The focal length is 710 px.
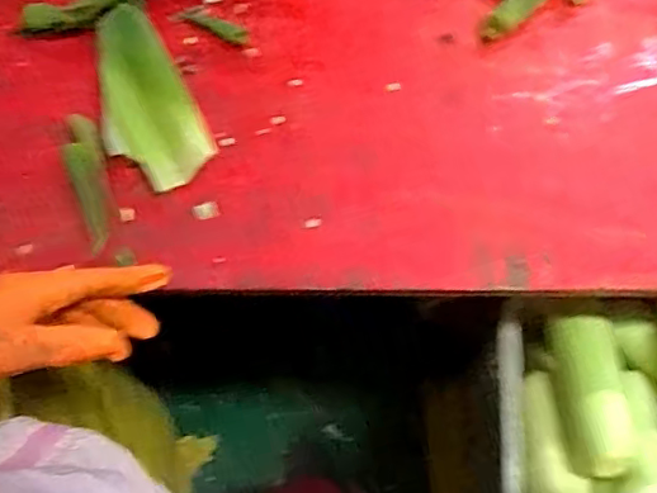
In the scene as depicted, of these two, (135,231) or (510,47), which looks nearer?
(135,231)

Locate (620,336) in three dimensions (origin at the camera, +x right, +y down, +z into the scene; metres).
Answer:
(0.308, 0.095, 0.725)

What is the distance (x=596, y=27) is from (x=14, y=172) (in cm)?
58.7

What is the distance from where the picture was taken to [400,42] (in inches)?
28.48

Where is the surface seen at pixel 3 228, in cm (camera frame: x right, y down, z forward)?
(-28.8, -1.5, 65.7)

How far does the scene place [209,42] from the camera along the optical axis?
0.726 meters

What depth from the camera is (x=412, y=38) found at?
72.5cm

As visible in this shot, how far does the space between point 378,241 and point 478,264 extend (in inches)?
3.62

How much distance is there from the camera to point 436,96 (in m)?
0.700

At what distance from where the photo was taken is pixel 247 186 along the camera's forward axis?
667mm

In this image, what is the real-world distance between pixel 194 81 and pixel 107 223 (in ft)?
0.549

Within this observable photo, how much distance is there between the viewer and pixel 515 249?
0.626 metres

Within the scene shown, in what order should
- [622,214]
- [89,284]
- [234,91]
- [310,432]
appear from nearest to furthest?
[89,284], [622,214], [234,91], [310,432]

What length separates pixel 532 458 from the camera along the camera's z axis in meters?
0.704

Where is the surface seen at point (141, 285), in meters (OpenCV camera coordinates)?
(-0.133, 0.029, 0.521)

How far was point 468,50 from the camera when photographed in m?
0.722

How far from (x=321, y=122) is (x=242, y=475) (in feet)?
2.863

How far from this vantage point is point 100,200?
65.7cm

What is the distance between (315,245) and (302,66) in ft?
0.636

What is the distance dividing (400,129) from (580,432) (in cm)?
34.6

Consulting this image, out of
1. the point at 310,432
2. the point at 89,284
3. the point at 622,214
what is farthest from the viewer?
the point at 310,432

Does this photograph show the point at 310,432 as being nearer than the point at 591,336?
No

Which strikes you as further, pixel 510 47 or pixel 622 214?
pixel 510 47
